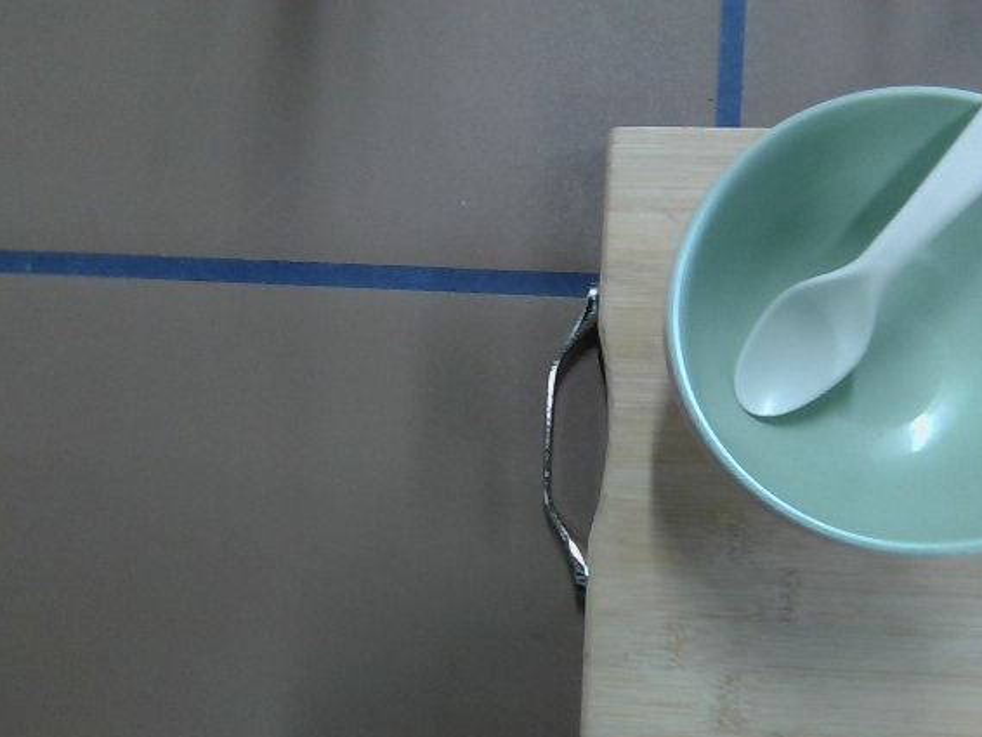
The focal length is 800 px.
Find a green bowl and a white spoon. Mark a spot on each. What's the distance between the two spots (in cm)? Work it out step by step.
Green bowl: at (963, 437), depth ≈ 26.0 cm
White spoon: at (809, 339), depth ≈ 26.4 cm
Offset in the image plane ≈ 5.9 cm
Depth offset = 26.4 - 26.0 = 0.4 cm
Total distance = sqrt(offset in the image plane^2 + depth offset^2) = sqrt(5.9^2 + 0.4^2) = 5.9 cm
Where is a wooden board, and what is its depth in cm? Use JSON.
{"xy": [755, 645], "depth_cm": 28.7}
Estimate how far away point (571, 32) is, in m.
0.339
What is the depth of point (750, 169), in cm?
24.1
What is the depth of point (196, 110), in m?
0.346
